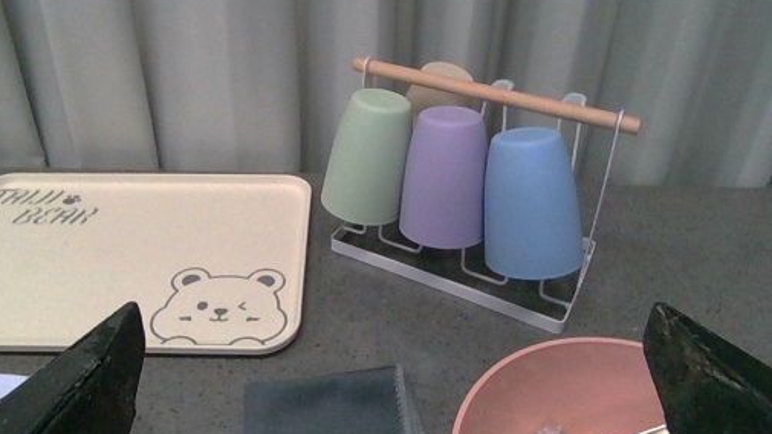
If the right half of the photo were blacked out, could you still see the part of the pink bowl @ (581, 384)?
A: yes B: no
B: no
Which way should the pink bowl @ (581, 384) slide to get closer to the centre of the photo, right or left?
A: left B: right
A: left
